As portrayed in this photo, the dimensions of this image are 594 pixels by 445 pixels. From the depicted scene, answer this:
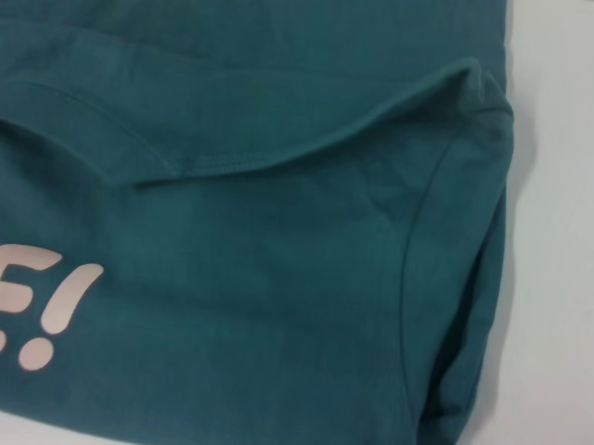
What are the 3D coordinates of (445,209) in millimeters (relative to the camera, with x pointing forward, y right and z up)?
(235, 59, 6)

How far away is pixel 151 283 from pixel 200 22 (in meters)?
0.145

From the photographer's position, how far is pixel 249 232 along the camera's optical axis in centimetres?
24.4

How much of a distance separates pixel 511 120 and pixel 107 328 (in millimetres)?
189

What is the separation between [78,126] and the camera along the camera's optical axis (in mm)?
265

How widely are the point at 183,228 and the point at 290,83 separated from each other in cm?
8.4

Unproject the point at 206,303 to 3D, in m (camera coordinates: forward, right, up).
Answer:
(0.233, -0.040, -0.033)

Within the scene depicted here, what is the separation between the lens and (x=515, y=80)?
0.272 metres

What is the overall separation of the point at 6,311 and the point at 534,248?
0.223 metres

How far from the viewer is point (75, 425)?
8.66 inches

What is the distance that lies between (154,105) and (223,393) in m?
0.136

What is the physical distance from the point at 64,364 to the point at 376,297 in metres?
0.128

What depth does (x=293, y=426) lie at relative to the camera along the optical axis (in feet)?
0.682

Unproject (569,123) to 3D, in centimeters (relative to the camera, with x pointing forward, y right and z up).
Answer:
(25.9, 12.1, 4.6)

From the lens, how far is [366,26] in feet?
0.942

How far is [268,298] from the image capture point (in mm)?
231

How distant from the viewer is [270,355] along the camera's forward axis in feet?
0.714

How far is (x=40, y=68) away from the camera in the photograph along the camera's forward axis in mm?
281
